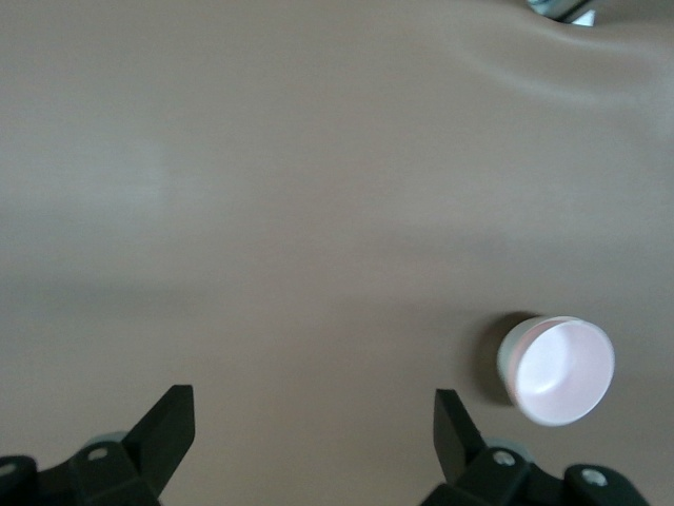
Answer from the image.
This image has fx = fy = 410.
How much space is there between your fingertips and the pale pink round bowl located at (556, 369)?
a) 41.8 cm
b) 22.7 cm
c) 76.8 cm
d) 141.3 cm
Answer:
a)
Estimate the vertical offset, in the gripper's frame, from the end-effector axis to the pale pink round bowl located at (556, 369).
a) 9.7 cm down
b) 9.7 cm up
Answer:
a)
